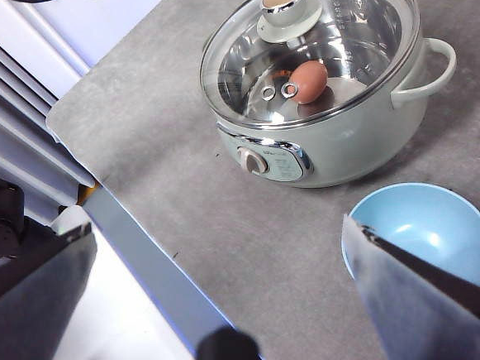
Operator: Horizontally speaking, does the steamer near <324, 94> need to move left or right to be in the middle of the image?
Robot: left
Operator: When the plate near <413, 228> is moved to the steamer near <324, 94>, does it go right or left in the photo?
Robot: left
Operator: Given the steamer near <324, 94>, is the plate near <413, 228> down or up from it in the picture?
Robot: down
